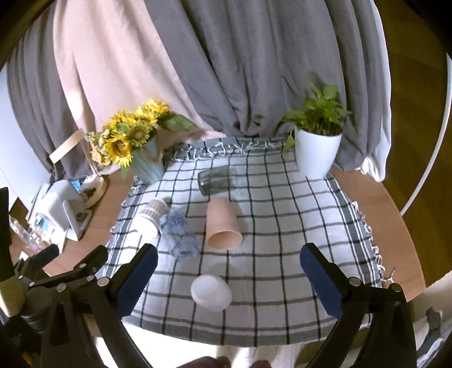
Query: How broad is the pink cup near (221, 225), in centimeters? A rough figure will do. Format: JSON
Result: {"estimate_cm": 7}
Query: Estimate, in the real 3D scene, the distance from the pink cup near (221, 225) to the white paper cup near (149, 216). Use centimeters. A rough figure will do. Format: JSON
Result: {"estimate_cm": 18}
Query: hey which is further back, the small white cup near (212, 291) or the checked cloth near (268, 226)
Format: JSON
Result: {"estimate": "checked cloth"}
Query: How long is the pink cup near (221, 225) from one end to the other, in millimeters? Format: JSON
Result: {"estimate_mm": 122}
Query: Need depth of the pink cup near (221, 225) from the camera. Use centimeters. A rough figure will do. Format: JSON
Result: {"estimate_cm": 34}
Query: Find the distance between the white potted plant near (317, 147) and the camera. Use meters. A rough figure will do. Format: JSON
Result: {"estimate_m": 0.40}
